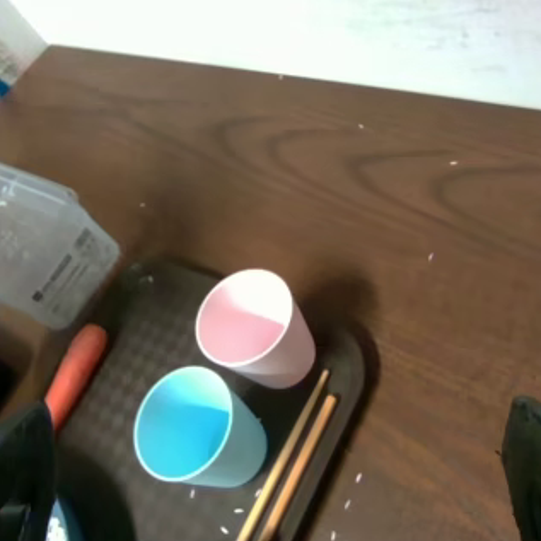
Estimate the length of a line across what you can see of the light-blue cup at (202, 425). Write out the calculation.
Actual size ≈ 7.4 cm
Edge pixels: (196, 483), (208, 369)
Apparent size = √((208 − 196)² + (483 − 369)²) = 115 px
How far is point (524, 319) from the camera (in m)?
0.411
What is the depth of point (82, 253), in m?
0.580
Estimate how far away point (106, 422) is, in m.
0.504
